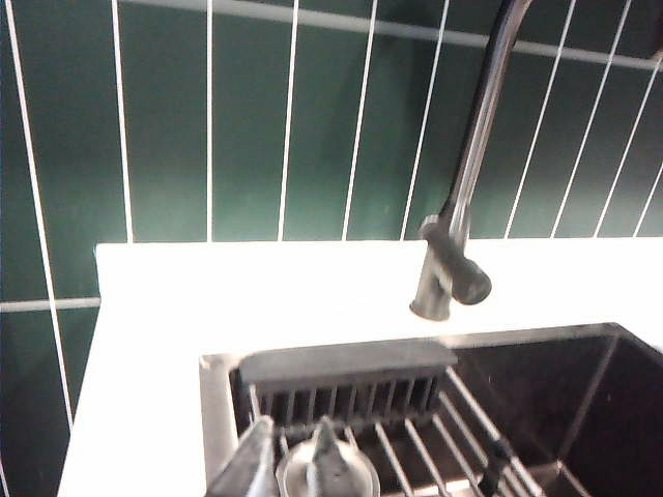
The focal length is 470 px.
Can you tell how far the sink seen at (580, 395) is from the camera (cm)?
58.1
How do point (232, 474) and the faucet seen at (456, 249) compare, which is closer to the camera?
point (232, 474)
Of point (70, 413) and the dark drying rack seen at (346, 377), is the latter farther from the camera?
No
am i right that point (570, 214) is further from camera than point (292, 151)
Yes
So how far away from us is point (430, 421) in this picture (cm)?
49.0
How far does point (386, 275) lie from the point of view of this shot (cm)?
60.2
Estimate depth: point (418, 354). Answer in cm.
46.4
